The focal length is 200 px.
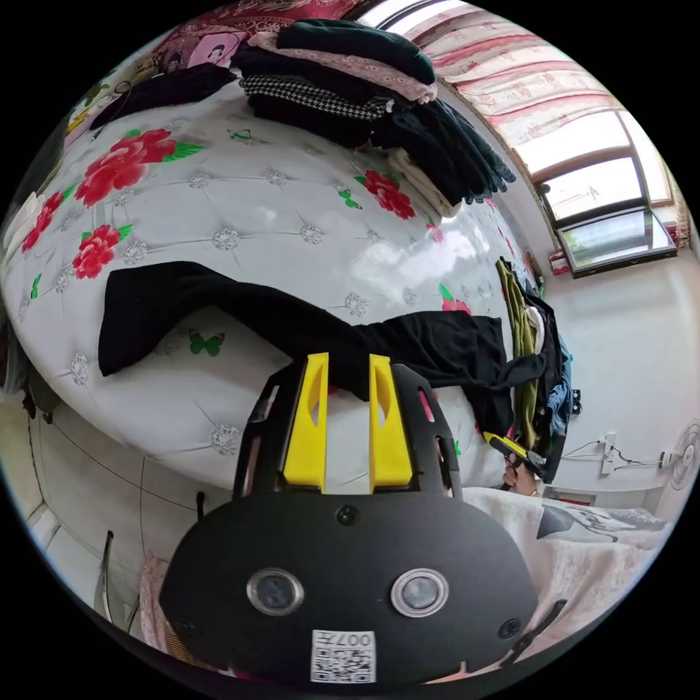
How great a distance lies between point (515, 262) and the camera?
38.34 inches

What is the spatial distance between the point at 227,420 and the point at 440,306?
405 millimetres

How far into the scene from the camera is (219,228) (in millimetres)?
190

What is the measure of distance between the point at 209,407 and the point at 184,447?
5.0 cm

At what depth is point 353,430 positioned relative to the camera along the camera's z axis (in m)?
0.253

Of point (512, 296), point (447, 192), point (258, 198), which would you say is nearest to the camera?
point (258, 198)

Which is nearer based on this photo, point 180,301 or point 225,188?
point 180,301

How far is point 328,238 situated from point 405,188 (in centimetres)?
33.5

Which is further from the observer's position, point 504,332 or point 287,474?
point 504,332

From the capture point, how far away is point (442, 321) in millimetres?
358

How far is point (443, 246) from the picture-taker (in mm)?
449

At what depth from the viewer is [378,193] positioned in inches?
13.78

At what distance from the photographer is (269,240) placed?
8.87 inches

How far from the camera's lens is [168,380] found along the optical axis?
150 millimetres

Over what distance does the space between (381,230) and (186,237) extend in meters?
0.312

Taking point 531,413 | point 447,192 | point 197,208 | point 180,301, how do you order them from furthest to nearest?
point 531,413 > point 447,192 > point 197,208 > point 180,301

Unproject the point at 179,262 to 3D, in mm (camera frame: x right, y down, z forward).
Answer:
(-181, -97, 156)

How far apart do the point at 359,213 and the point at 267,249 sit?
19.0 centimetres

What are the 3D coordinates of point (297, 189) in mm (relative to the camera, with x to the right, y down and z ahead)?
(-86, -257, 253)

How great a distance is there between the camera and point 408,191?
16.32 inches

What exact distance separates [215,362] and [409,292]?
1.021 ft

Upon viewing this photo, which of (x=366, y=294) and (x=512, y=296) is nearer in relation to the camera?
(x=366, y=294)

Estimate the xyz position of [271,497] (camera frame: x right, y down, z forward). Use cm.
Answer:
(-2.3, 4.1, 4.9)
